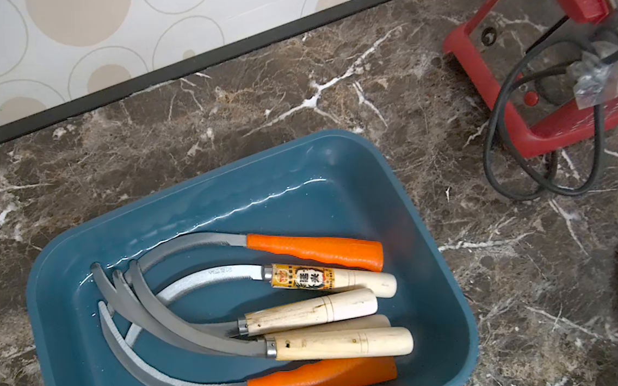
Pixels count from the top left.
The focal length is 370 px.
Pixel (359, 75) or pixel (135, 205): which one is nearer the camera?
pixel (135, 205)
Distance of pixel (572, 244) from the lens (centimetres)?
50.8
How far is pixel (543, 72) from pixel (317, 216) (centimetres)?
26.2
How far off is pixel (543, 72) from whoever took this picture (centimetres)?
45.1
How big is the depth gap between pixel (317, 216) and pixel (245, 343) (centimetres)?
10.1
Distance between pixel (570, 335) and pixel (572, 244) please
Use centimetres.
10.2
Need depth of pixel (570, 335) from the camera. Use centimetres.
46.1
